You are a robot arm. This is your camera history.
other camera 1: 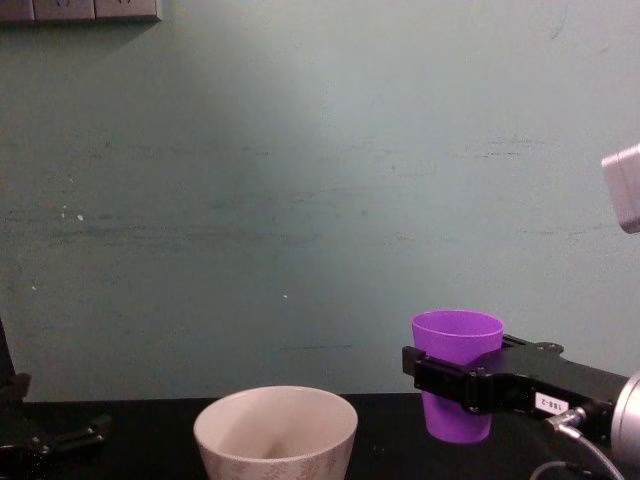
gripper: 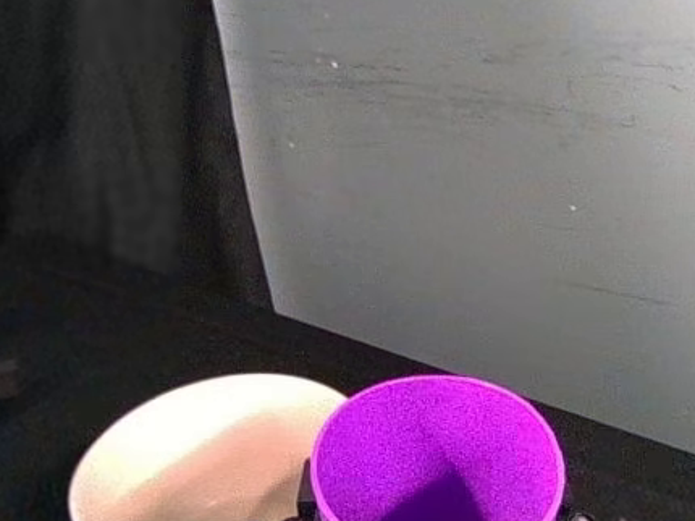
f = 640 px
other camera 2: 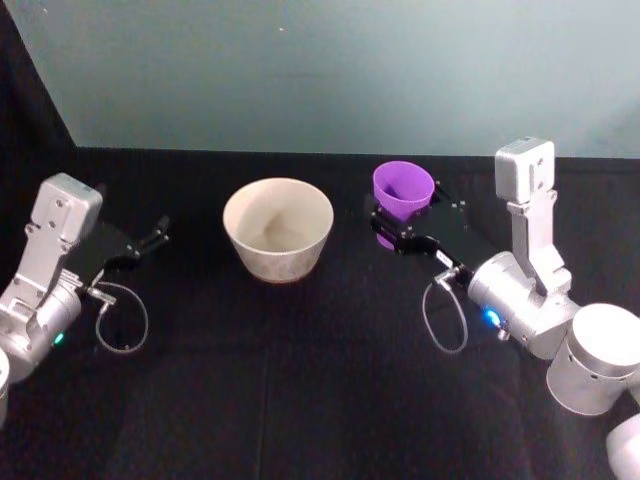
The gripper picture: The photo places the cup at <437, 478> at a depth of six inches.
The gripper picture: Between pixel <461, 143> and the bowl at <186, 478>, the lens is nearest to the bowl at <186, 478>.
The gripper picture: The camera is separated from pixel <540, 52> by twenty-five inches.
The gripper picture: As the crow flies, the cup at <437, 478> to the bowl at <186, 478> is nine inches.
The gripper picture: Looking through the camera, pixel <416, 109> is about thirty inches away.
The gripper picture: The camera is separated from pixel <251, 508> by fourteen inches.
